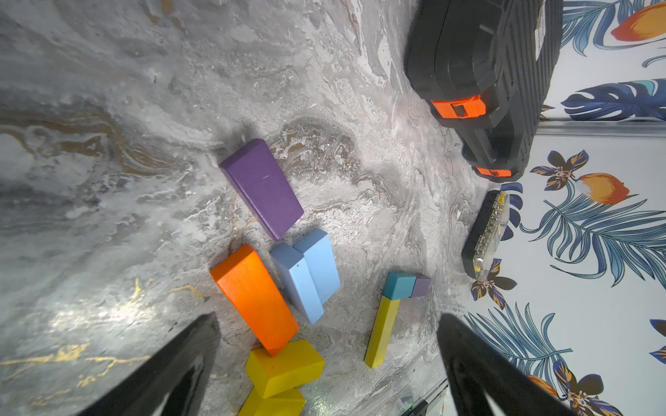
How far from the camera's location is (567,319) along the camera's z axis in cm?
57.6

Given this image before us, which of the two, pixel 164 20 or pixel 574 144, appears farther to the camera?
pixel 574 144

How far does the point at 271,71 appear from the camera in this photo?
153 millimetres

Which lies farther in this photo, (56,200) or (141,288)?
(141,288)

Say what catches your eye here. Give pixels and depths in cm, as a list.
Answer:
- long yellow block [382, 331]: 30.5 cm

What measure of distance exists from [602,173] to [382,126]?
74.8 centimetres

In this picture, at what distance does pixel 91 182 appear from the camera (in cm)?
10.6

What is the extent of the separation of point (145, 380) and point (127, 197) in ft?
0.286

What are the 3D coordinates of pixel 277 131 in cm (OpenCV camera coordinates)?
(-3.5, -4.4, 16.4)

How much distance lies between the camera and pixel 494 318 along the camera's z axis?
0.671 metres

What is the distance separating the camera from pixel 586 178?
2.037 feet

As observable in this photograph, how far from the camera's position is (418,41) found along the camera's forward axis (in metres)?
0.228

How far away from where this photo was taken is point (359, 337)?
0.968 ft

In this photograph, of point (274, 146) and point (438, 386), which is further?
point (438, 386)

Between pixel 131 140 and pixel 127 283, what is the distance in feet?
0.229

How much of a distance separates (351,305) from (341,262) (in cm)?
6.2

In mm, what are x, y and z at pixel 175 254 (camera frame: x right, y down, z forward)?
(-89, 31, 135)

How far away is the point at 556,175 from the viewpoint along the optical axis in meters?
0.663
